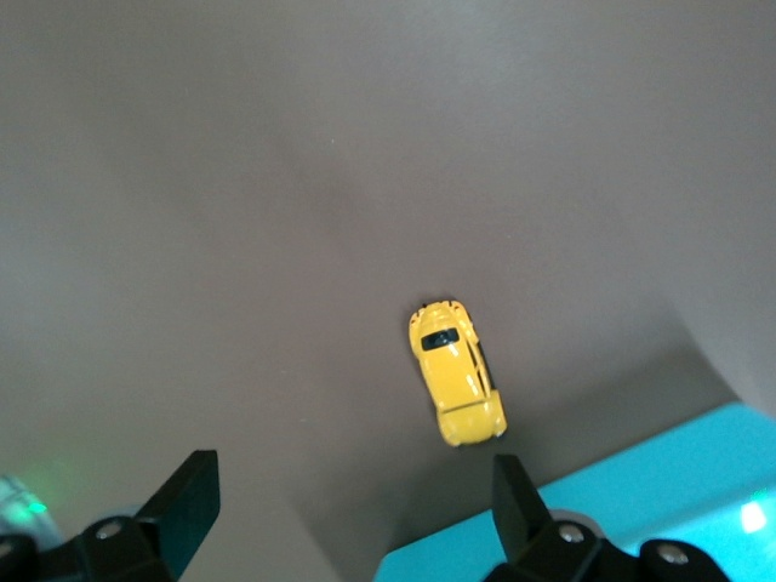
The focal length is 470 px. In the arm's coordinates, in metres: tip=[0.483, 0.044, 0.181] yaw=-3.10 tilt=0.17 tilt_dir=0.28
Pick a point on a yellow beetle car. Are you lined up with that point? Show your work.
Yellow beetle car: at (443, 336)
Where the gripper would land: (412, 342)
Gap right in the image ≈ 0.021 m
Gap up in the image ≈ 0.007 m
Image right, in the arm's axes = (cos(yaw), sin(yaw)) = (cos(-3.10), sin(-3.10)) = (-0.999, -0.042)
Image up, in the arm's axes = (-sin(yaw), cos(yaw)) = (0.042, -0.999)
Move = gap right * image right + gap up * image up = 0.021 * (-0.999, -0.042) + 0.007 * (0.042, -0.999) = (-0.021, -0.008) m
New position = tip + move = (0.483, 0.044) + (-0.021, -0.008) = (0.462, 0.036) m
Length of the move = sqrt((-0.021)^2 + (-0.008)^2) = 0.022 m
Lined up (within 0.02 m)? 0.022 >= 0.02, so no
